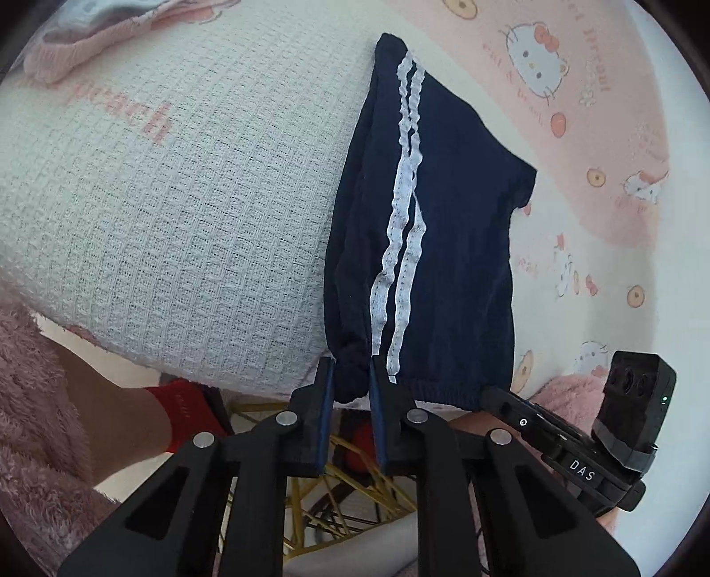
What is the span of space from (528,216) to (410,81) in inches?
10.27

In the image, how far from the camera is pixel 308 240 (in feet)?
0.54

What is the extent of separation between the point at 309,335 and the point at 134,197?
136 mm

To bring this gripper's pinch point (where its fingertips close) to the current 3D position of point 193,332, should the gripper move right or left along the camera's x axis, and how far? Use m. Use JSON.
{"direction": "left", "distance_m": 0.086}

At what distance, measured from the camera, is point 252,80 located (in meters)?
0.14

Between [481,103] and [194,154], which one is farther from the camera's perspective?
[481,103]

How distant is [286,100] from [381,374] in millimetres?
185

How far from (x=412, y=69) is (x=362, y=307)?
0.769 feet

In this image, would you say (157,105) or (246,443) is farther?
(157,105)

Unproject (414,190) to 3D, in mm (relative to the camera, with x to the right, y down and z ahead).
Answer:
(45, -74, 181)

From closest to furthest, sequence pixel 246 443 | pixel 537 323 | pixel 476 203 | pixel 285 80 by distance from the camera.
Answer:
1. pixel 246 443
2. pixel 285 80
3. pixel 476 203
4. pixel 537 323

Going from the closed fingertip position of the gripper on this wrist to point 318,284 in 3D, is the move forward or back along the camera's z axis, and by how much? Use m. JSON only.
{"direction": "forward", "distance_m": 0.037}

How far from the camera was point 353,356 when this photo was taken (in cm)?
12.8

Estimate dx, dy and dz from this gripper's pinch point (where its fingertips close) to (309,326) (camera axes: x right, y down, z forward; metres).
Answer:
(-0.025, -0.015, 0.033)

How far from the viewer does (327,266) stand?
15.9cm

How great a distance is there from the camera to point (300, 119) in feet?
0.52

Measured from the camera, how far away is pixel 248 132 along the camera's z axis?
143mm

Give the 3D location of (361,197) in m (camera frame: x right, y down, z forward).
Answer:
(0.006, -0.058, 0.158)

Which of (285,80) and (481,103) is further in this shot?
(481,103)

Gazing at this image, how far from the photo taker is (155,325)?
4.70 inches

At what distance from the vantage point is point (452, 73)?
251 mm

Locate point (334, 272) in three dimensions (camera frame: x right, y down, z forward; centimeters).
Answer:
(-1.0, -1.2, 15.6)

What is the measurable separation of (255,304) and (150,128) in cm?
13.2

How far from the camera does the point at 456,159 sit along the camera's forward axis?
21.4 cm

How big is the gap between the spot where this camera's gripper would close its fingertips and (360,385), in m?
0.01

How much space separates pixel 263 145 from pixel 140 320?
0.419 ft

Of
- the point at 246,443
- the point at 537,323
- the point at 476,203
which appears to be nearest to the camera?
the point at 246,443
